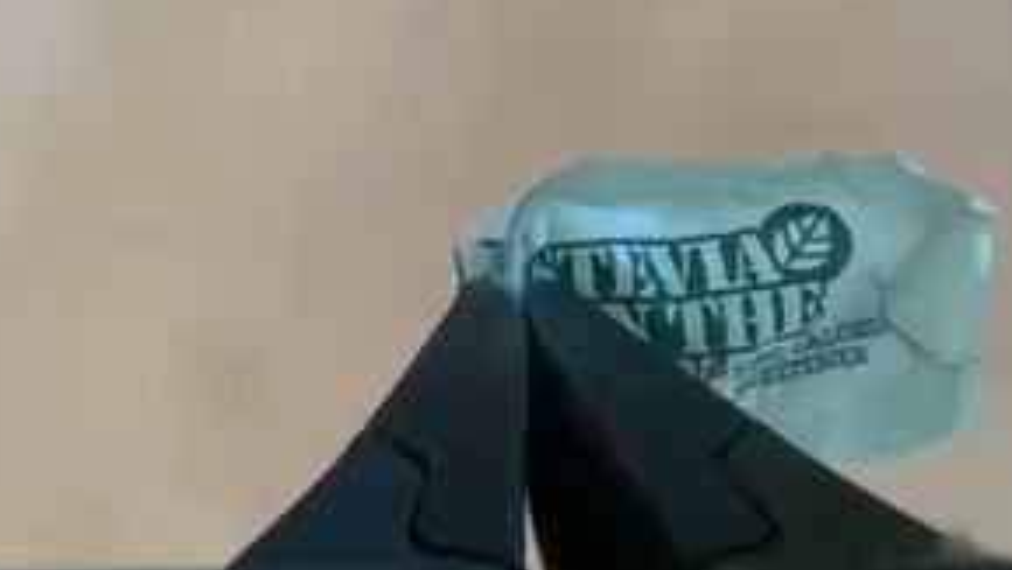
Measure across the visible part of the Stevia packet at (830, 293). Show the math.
Real span ≈ 4.0 cm
Opposite edges: (579, 164), (975, 367)
Span in pixels = √((975 − 579)² + (367 − 164)²) = 445 px
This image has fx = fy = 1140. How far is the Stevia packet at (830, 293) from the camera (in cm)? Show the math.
Distance = focal length × real span ÷ span in pixels = 1140 × 4.0 ÷ 445 = 10.2 cm
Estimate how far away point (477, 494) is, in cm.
6.6
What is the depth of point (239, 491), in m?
0.231
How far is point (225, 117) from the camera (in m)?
0.228
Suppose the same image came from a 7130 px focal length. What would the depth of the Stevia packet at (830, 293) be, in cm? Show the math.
Distance = focal length × real span ÷ span in pixels = 7130 × 4.0 ÷ 445 = 64.1 cm
